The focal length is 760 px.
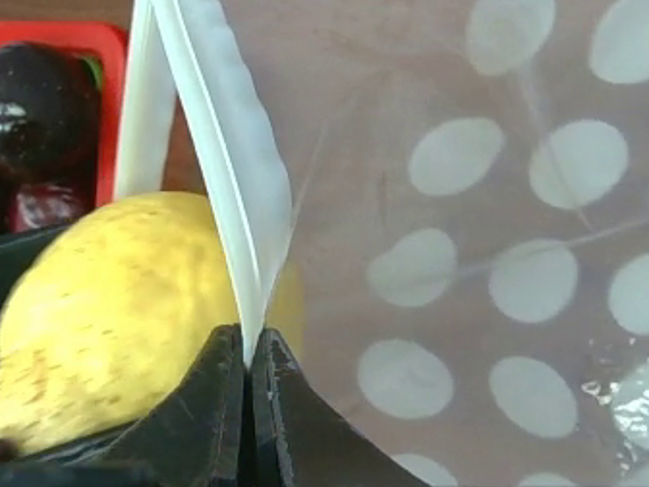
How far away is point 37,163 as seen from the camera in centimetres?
32.9

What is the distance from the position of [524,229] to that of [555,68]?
63 millimetres

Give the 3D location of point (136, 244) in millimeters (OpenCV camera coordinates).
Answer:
(-39, 0, 155)

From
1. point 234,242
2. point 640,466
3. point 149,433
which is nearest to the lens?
point 149,433

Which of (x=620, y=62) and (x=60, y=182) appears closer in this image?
(x=620, y=62)

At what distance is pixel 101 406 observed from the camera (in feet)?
0.461

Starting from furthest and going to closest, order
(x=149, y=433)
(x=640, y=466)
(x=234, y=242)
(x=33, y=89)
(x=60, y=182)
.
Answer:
(x=60, y=182) → (x=33, y=89) → (x=640, y=466) → (x=234, y=242) → (x=149, y=433)

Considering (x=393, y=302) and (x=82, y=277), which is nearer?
(x=82, y=277)

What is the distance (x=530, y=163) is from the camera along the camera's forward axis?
306 mm

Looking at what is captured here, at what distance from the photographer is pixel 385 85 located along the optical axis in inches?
12.61

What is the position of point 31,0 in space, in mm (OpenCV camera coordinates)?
(-181, -150, 456)

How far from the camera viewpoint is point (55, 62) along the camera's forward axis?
32.4 centimetres

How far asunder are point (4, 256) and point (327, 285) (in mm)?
141

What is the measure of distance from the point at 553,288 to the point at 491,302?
24 mm

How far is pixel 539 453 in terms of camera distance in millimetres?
304

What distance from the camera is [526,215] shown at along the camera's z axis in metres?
0.306

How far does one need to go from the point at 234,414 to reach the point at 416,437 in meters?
0.217

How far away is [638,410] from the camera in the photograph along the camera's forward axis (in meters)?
0.296

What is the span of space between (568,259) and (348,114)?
0.342ft

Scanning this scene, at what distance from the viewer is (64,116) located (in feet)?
1.064

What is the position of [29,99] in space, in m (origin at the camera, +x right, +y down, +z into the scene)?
(-0.127, -0.062, 0.318)

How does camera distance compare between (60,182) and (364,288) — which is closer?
(364,288)

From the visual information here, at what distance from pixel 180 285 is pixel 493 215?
0.186 m
